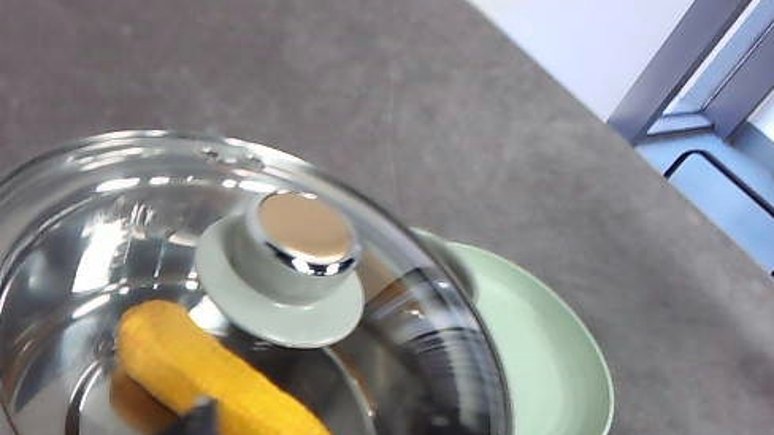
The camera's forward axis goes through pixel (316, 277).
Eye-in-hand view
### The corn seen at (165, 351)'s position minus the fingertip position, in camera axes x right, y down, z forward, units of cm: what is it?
(-6.3, 0.4, 16.9)

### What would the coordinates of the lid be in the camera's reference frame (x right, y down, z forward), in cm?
(-10.7, -2.1, 34.3)

